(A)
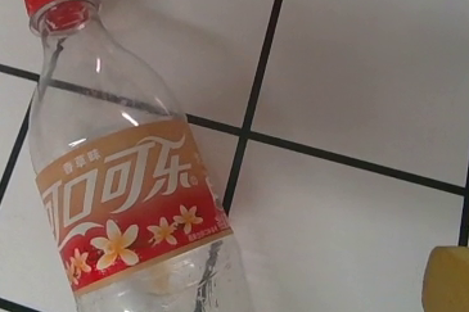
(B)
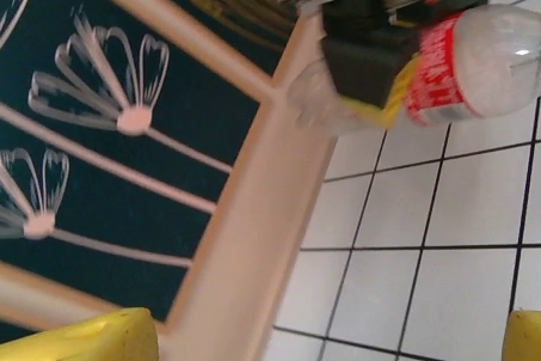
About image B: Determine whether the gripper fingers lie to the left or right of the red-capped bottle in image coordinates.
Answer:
Left.
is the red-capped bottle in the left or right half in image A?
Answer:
Left.
